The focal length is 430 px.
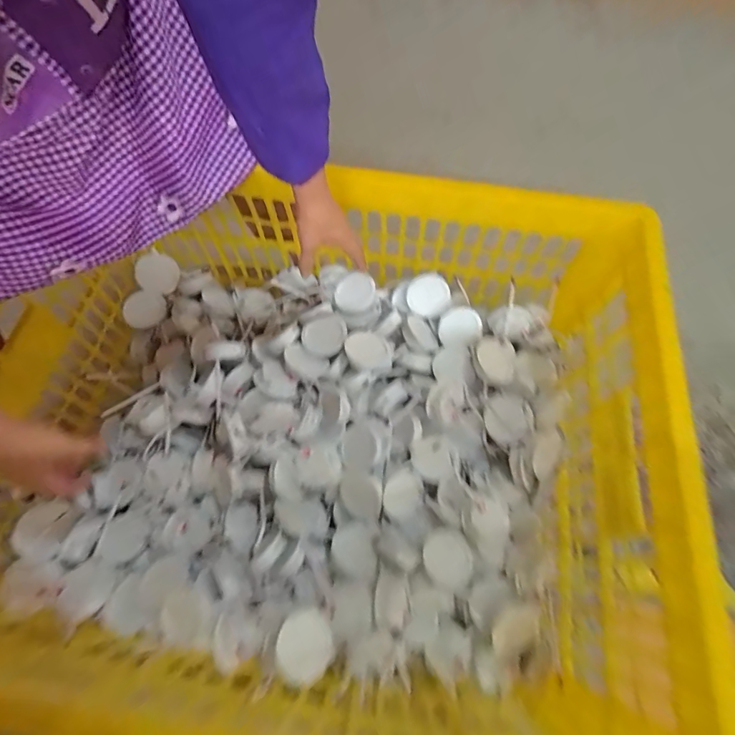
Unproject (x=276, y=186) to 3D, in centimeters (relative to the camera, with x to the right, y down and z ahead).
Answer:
(-13.1, -26.2, 61.5)

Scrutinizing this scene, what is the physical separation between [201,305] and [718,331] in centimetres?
111.1

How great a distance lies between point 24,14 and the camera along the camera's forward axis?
0.362 m

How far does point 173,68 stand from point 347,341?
0.411 meters

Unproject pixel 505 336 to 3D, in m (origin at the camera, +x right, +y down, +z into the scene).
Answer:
(0.240, -0.056, 0.741)

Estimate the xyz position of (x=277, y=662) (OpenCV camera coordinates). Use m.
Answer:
(-0.104, 0.341, 0.516)

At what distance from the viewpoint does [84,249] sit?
0.521 m

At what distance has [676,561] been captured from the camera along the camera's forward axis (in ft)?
1.271

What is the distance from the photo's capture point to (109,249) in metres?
0.547

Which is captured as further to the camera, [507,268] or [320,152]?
[507,268]

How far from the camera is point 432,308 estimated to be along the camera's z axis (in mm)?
729

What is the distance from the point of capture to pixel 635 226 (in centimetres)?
52.6

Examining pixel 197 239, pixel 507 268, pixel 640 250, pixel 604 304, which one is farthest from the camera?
pixel 197 239

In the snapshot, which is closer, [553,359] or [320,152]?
[320,152]

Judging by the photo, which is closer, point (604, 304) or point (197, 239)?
point (604, 304)

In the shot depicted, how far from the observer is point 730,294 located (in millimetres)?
988

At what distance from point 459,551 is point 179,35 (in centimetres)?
74.4

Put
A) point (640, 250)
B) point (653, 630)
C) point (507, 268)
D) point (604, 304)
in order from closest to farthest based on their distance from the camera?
point (653, 630) → point (640, 250) → point (604, 304) → point (507, 268)

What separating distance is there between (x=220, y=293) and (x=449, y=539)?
58.0 cm

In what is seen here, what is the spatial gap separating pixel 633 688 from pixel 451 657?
0.874 ft

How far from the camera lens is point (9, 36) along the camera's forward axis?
37.1cm

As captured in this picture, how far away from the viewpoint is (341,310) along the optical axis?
73.5cm

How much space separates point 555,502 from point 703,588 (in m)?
0.316
